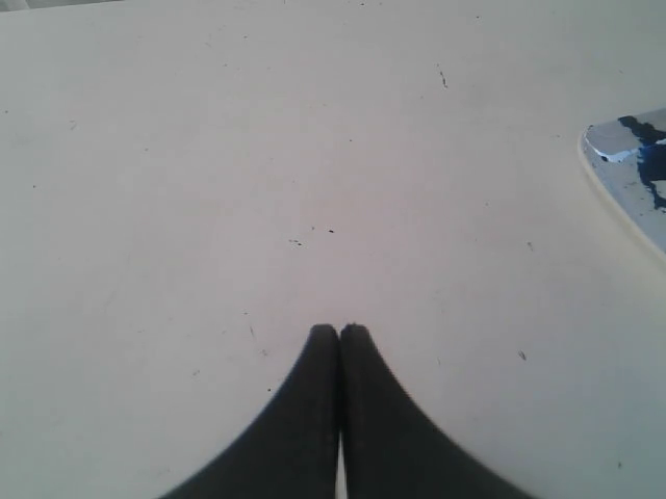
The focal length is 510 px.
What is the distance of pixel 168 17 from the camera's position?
57.4cm

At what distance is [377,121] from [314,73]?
3.86 inches

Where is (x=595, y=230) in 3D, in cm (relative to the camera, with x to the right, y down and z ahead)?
(15.6, 0.2, 30.5)

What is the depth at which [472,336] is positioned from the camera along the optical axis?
258 mm

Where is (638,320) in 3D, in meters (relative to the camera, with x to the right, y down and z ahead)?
(0.154, 0.047, 0.259)

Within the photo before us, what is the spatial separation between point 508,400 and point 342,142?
0.712 feet

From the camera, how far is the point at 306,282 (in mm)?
289

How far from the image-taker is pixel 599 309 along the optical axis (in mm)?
266

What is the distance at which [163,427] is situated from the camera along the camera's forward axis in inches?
9.25

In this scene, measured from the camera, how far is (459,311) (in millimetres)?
269

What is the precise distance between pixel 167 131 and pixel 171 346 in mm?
205

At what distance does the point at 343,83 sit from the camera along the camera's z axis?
0.446 m

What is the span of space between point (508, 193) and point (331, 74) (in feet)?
0.679

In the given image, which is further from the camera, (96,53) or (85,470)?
(96,53)

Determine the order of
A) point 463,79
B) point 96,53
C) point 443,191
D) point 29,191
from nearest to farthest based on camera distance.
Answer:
point 443,191, point 29,191, point 463,79, point 96,53

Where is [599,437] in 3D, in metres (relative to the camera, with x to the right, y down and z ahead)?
(0.114, 0.090, 0.221)

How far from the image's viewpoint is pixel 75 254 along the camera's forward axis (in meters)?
0.316

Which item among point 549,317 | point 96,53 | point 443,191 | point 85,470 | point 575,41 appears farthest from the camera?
point 96,53

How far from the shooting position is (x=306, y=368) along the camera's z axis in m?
0.094

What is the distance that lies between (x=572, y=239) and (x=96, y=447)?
0.887 ft

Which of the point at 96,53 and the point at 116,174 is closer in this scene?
the point at 116,174

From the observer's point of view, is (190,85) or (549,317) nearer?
(549,317)

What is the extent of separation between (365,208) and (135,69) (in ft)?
0.979
